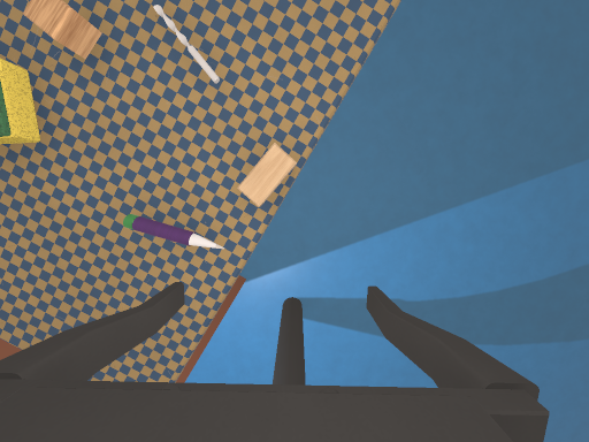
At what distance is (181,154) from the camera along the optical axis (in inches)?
8.54

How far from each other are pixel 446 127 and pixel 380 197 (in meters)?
0.384

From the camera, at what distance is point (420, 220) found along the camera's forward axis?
0.918m

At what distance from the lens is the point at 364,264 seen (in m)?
0.945

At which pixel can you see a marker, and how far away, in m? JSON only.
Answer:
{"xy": [167, 231], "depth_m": 0.212}

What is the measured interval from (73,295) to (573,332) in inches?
68.66

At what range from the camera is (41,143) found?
217 mm

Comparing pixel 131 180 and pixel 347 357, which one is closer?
pixel 131 180

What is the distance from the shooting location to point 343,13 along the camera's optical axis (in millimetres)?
199

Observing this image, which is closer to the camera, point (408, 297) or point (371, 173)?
point (371, 173)

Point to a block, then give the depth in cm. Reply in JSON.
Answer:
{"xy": [267, 175], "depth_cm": 20.4}

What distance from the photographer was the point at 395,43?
83.3 centimetres

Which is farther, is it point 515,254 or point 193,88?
point 515,254

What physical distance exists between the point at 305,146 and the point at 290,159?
2.5cm

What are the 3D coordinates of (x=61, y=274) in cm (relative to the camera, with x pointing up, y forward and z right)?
(-5.9, 23.4, -25.7)

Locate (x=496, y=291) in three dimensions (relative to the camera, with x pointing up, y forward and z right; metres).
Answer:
(-0.317, 0.953, 0.905)

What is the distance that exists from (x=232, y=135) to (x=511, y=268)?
1.287 meters

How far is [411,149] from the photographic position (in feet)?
2.893

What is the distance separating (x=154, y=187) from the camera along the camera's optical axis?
0.221 metres
